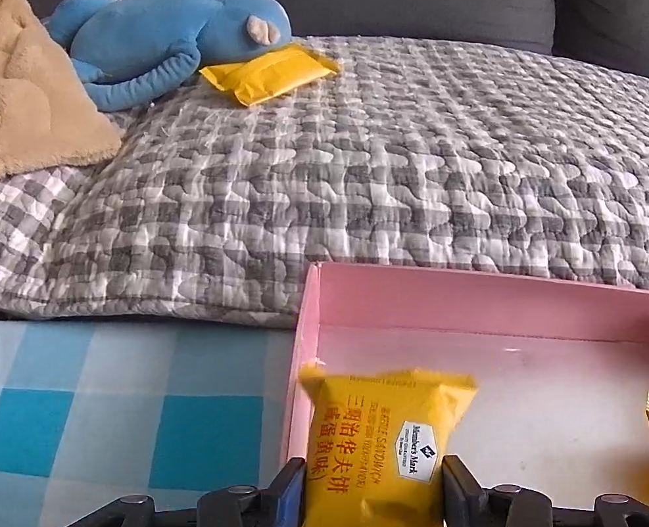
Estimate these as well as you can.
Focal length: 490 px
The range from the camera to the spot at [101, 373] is 0.261 meters.
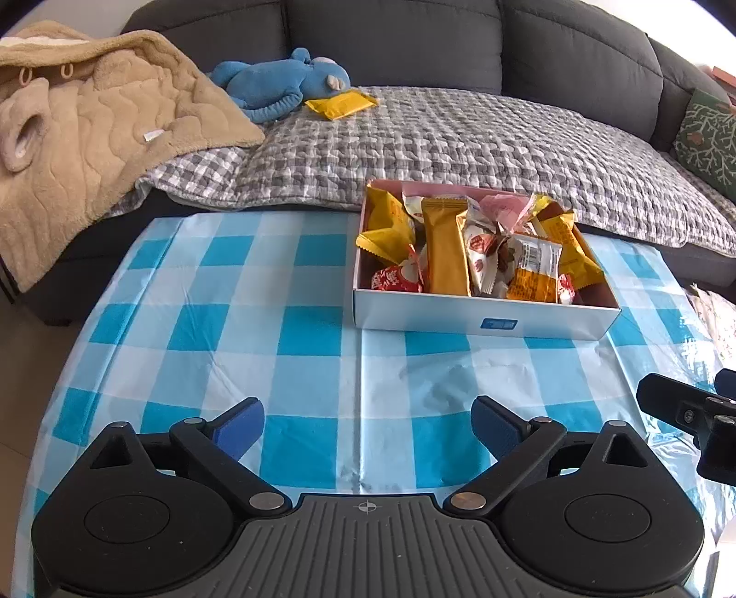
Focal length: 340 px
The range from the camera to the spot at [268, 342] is 0.295 meters.
